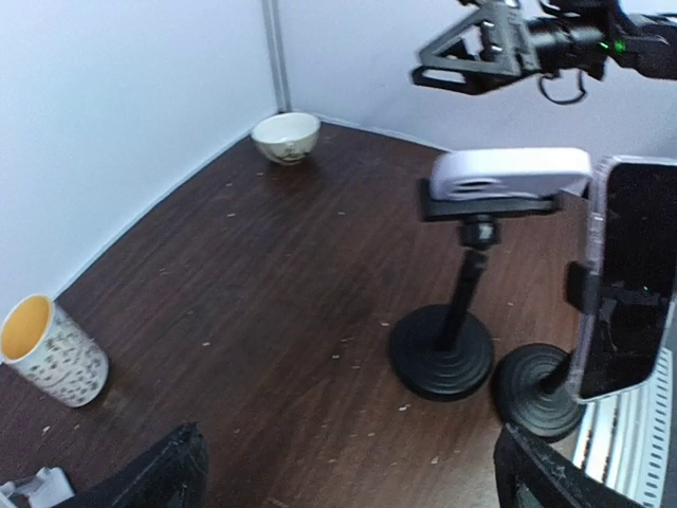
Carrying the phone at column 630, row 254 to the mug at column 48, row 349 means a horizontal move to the left in the frame.
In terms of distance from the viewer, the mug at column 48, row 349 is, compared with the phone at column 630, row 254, farther.
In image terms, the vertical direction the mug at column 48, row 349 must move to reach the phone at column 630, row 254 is up.
